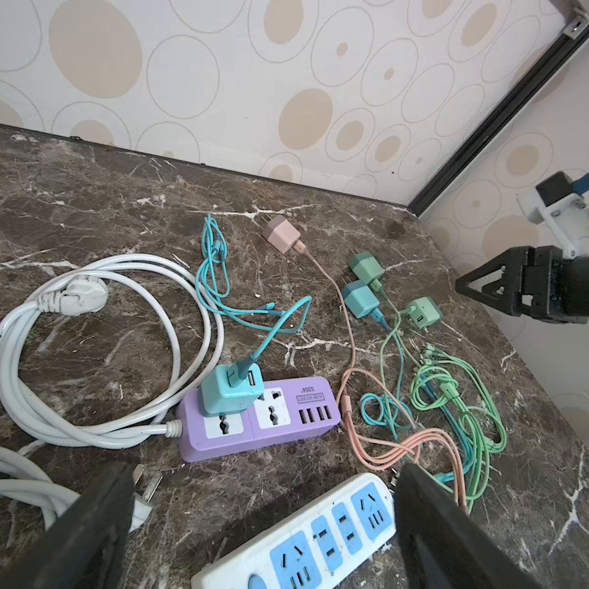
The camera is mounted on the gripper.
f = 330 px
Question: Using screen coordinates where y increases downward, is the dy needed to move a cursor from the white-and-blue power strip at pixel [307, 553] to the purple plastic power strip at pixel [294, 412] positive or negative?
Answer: Negative

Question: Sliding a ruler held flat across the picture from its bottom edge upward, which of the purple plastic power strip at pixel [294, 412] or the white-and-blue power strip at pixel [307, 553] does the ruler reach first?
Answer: The white-and-blue power strip

